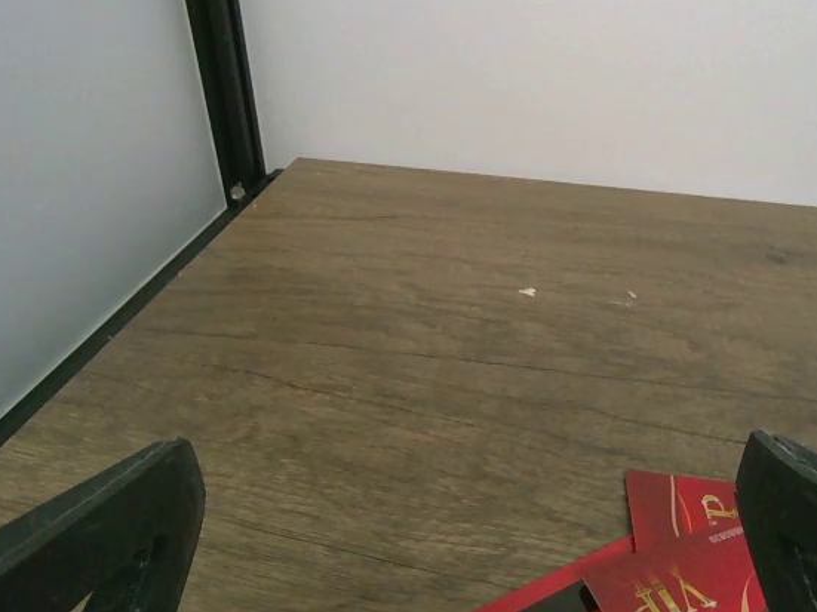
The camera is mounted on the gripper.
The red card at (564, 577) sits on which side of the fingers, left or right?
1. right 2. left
1.
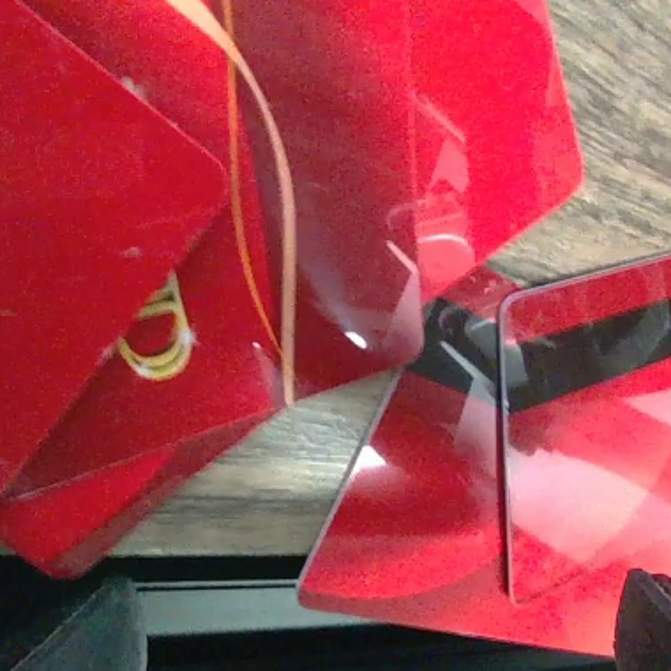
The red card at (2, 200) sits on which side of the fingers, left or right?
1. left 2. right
1.
